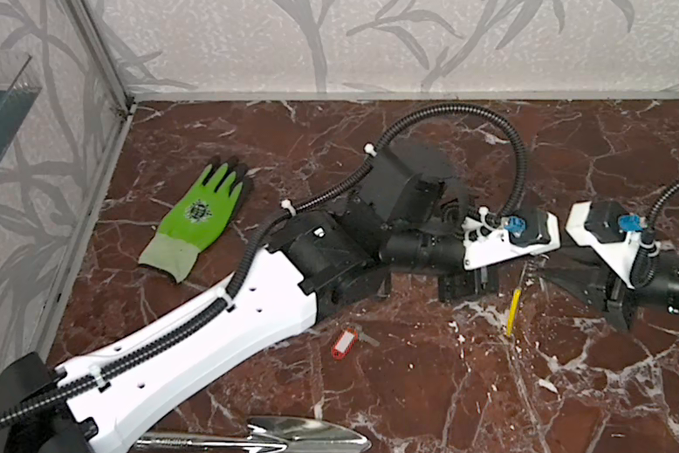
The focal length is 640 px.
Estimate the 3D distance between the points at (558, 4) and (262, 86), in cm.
58.2
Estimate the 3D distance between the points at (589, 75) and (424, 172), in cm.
81.0
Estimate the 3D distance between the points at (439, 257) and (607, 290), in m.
0.167
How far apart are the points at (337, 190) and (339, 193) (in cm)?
0.3
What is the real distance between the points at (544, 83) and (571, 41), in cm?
10.5
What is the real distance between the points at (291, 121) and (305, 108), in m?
0.042
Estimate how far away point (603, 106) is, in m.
1.235
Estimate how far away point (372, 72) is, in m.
1.236
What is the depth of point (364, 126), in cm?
120.0
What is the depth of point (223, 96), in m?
1.264
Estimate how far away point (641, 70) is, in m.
1.252
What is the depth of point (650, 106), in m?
1.234
